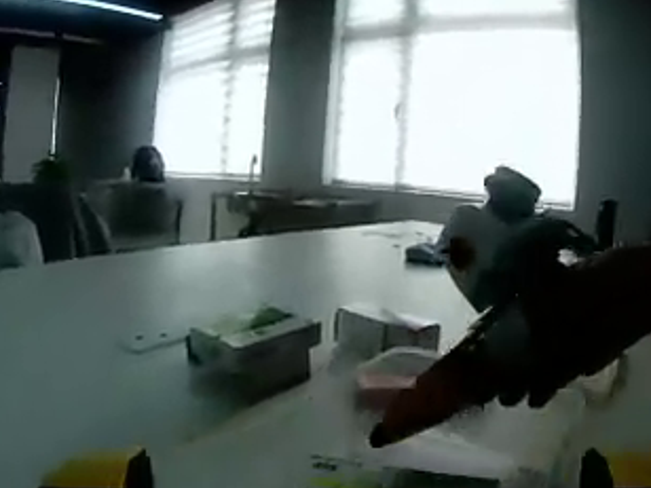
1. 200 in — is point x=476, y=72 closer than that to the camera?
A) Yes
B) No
A
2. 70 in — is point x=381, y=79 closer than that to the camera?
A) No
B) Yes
A
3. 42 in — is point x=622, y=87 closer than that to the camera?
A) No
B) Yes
A
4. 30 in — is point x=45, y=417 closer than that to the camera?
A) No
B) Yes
B
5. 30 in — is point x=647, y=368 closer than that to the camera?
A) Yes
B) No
A
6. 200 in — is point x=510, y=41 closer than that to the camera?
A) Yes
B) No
A
